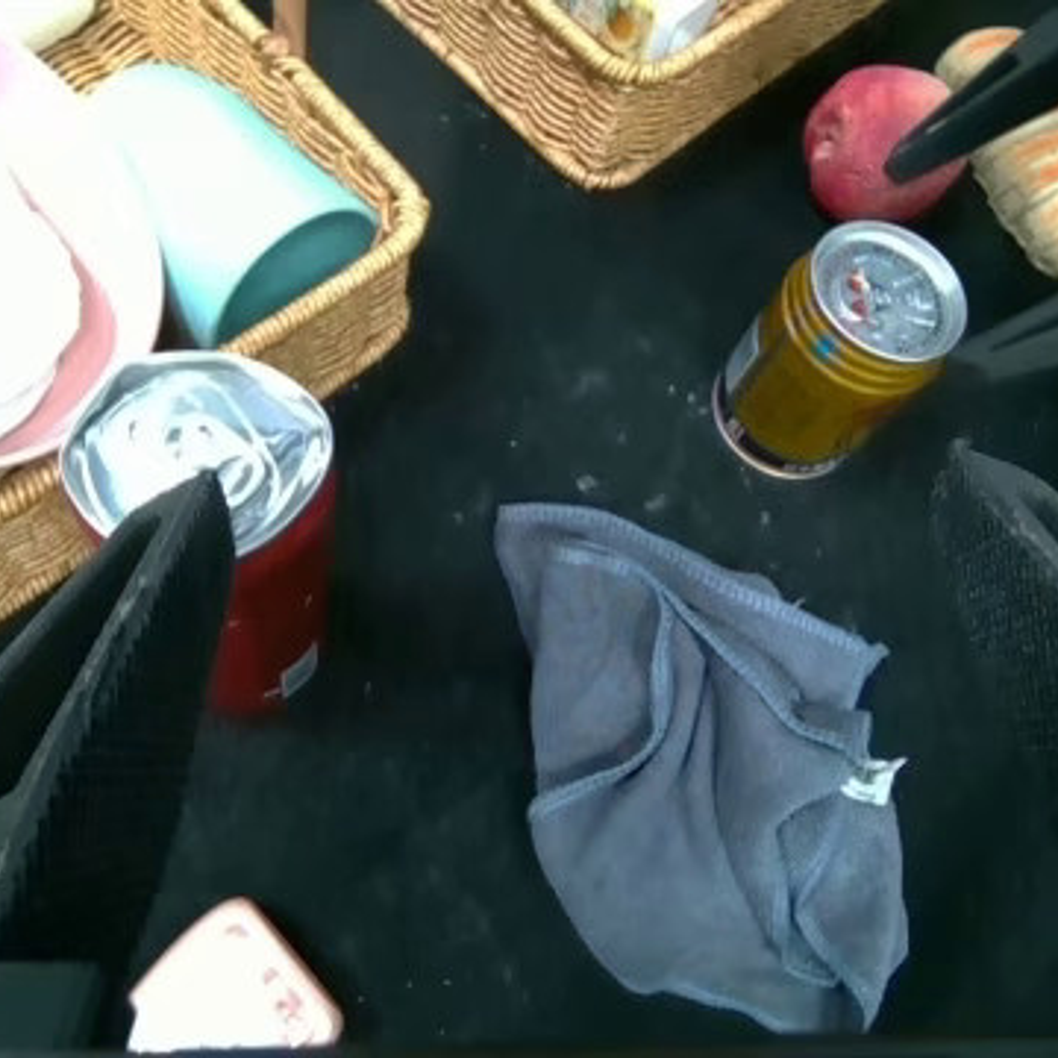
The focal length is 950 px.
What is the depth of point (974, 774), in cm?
36.9
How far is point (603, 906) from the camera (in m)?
0.297
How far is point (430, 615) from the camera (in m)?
0.353
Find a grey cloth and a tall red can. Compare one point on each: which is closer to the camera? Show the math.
Grey cloth: at (715, 836), depth ≈ 30.7 cm
Tall red can: at (192, 412), depth ≈ 21.0 cm
Comparison: 21.0 < 30.7
Answer: tall red can
